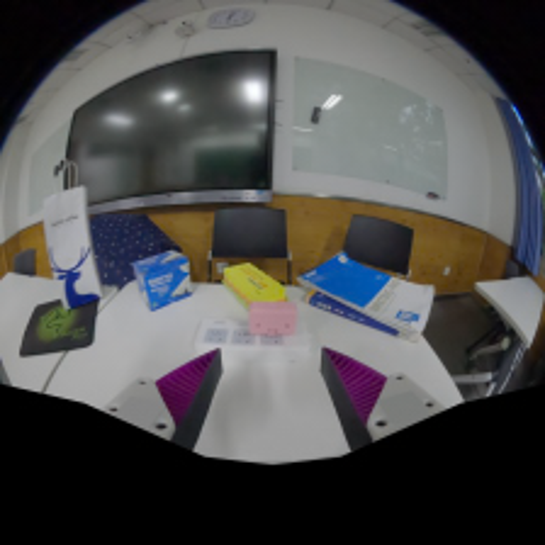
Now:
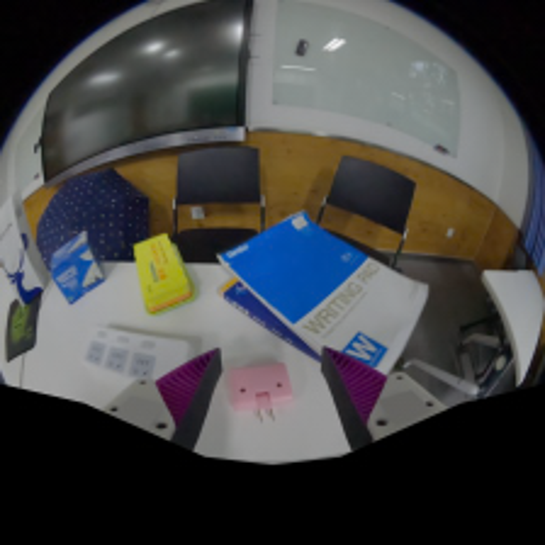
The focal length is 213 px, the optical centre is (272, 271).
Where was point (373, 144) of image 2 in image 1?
[375, 202]
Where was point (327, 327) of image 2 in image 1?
[381, 309]
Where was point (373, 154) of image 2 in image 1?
[375, 210]
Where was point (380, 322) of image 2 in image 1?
[410, 306]
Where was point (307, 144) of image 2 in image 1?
[322, 206]
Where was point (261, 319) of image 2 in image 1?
[340, 310]
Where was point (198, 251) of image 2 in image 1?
hidden
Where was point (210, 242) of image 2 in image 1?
hidden
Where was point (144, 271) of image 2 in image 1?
[242, 285]
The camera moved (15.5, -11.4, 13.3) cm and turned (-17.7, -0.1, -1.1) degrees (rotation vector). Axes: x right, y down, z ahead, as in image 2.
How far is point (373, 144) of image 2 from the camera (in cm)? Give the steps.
In image 1: (375, 202)
Lens distortion: too large to triangulate
Depth by eye ≈ 105.7 cm
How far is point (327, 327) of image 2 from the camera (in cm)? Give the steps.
In image 1: (381, 309)
Lens distortion: too large to triangulate
Depth by eye ≈ 26.7 cm
